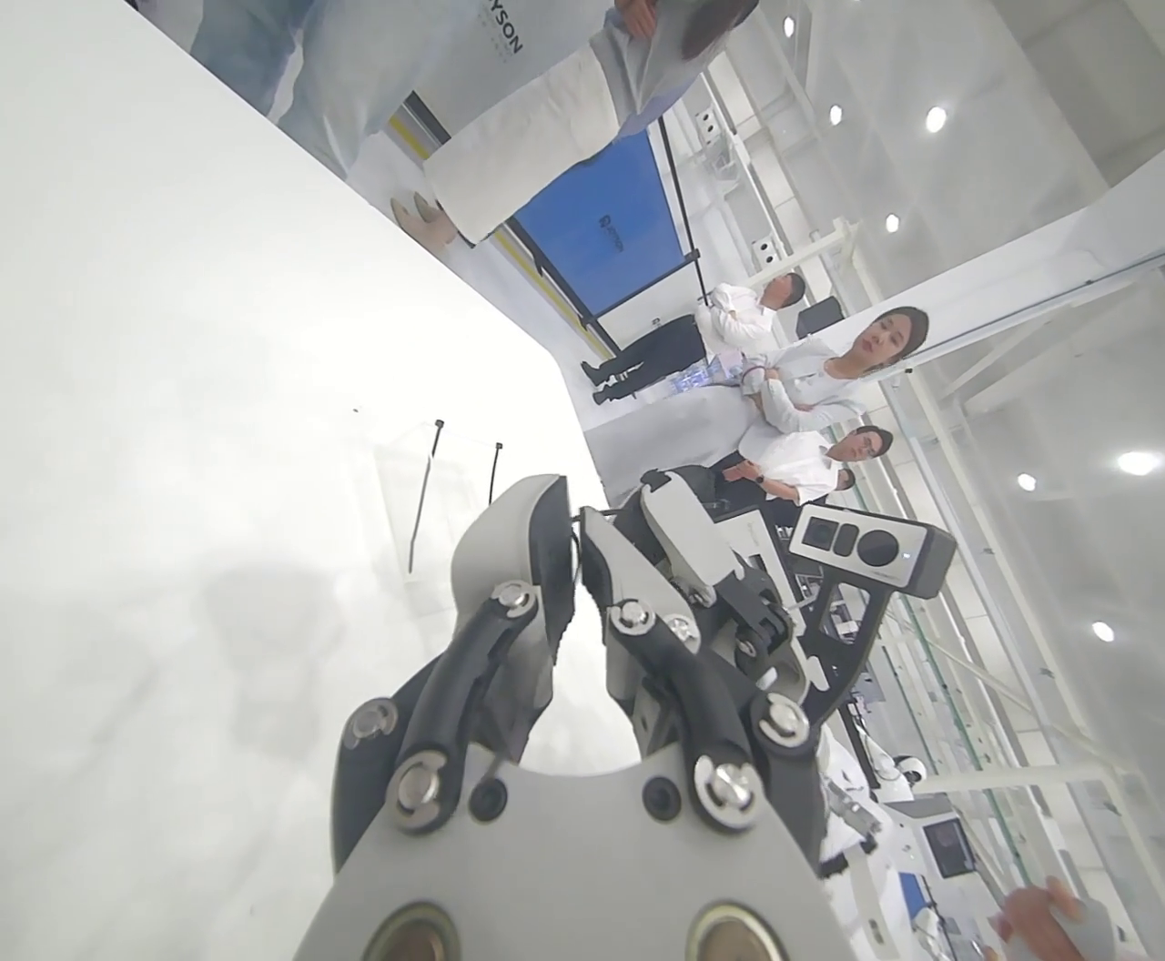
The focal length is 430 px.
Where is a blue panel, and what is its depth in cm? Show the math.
Position in the image: (599, 227)
Edge pixels: (550, 262), (664, 194)
Apparent span = sqrt((664 - 550)**2 + (262 - 194)**2) = 133 px
Physical span ~ 74.8 cm
Depth = focal length * physical span / apparent span = 430 * 74.8 / 133 = 241.8 cm
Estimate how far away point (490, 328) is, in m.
0.501
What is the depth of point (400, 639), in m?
0.251
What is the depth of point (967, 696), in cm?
351.8
